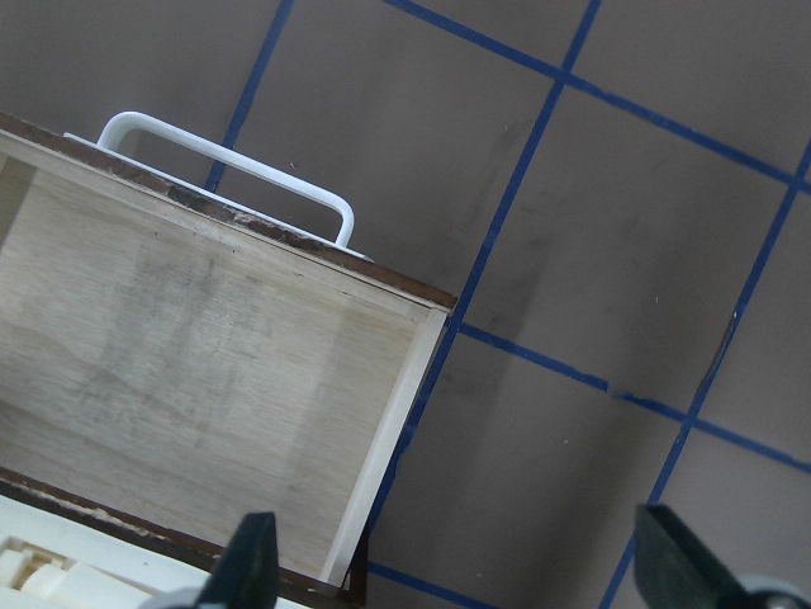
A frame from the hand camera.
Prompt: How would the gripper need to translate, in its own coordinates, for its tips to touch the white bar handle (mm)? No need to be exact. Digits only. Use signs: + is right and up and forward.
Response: (-193, 152, 224)

